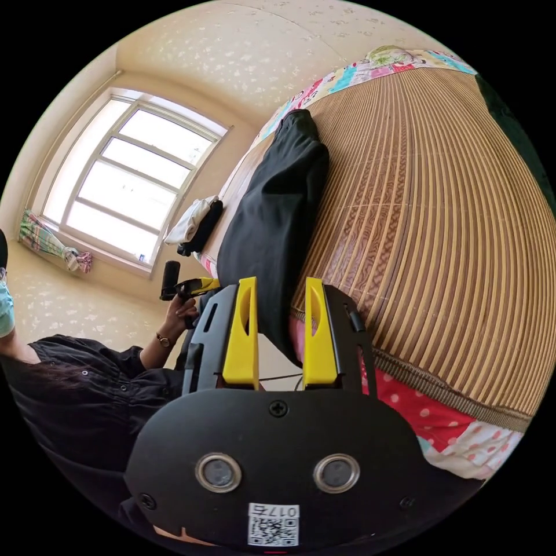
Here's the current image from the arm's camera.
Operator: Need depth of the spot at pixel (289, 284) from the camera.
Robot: 16.5 centimetres
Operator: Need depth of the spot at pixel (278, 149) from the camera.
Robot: 31.3 centimetres
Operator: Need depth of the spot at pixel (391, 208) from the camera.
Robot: 11.2 centimetres
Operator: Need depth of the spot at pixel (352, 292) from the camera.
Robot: 12.0 centimetres
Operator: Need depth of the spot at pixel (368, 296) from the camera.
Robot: 10.9 centimetres
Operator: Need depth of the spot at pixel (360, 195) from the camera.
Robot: 14.2 centimetres
